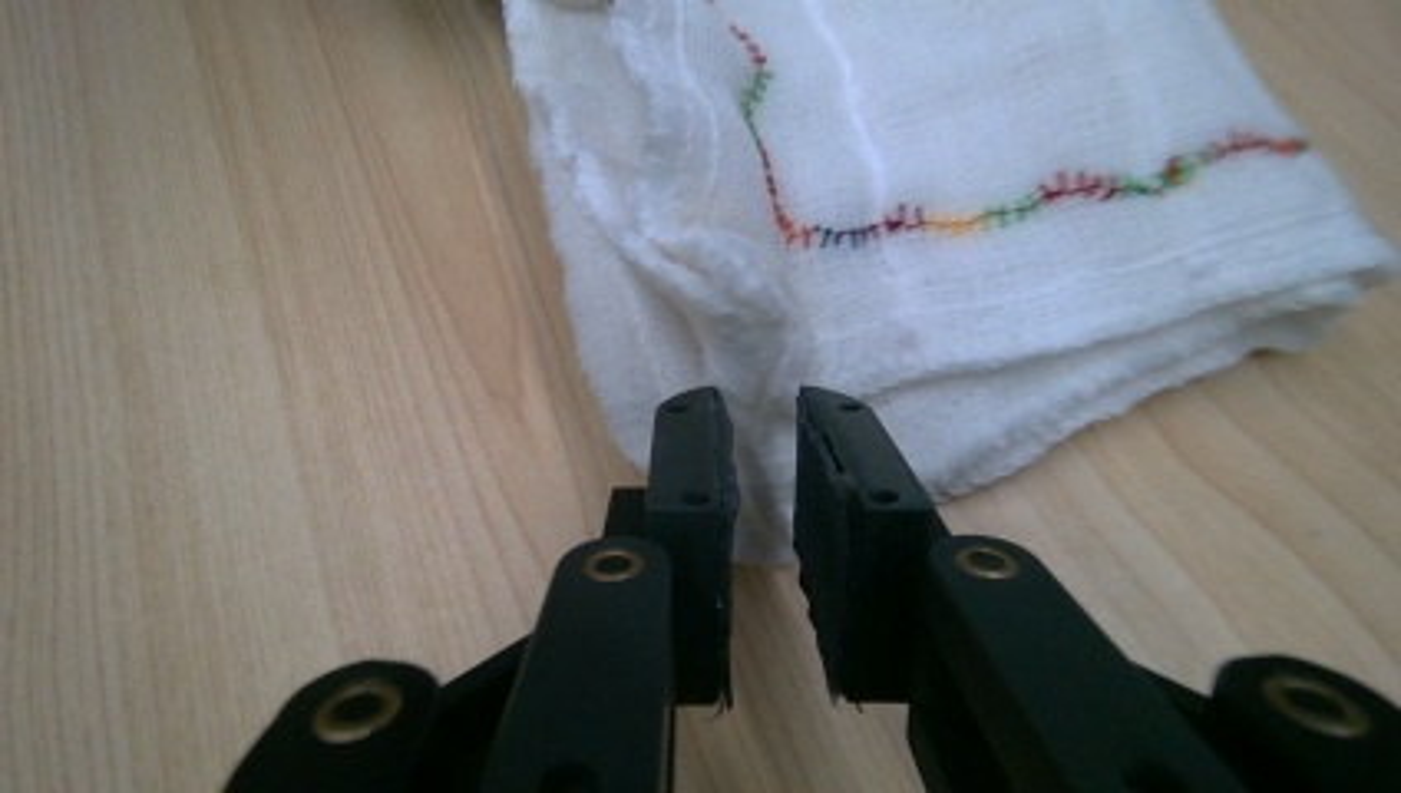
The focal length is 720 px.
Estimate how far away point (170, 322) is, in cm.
13.9
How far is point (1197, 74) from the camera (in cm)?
13.0
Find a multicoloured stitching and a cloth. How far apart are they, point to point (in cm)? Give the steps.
Multicoloured stitching: pixel (1088, 186), depth ≈ 12.6 cm
Cloth: pixel (979, 213), depth ≈ 12.6 cm
Difference in the image plane ≈ 2.0 cm
Depth difference = 12.6 - 12.6 = 0.0 cm
Distance = √(difference in the image plane² + depth difference²) = √(2.0² + 0.0²) = 2.0 cm
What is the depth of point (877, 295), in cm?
12.3
